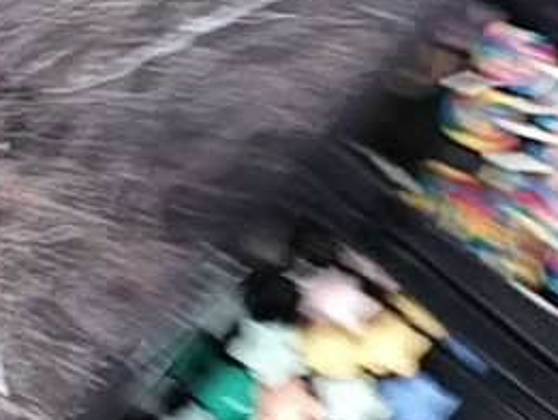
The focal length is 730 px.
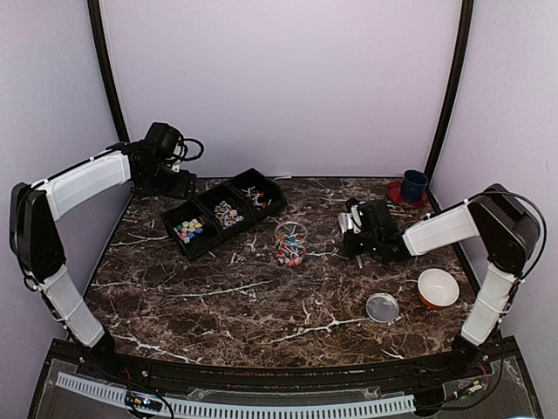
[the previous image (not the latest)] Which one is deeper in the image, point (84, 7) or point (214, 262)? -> Point (84, 7)
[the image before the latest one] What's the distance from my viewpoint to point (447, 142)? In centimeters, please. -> Approximately 28.2cm
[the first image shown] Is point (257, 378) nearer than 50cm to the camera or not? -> Yep
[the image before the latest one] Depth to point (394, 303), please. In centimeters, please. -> Approximately 26.4cm
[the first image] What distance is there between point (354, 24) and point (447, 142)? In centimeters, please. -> Approximately 6.6cm
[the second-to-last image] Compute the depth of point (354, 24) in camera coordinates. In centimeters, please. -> Approximately 30.3cm
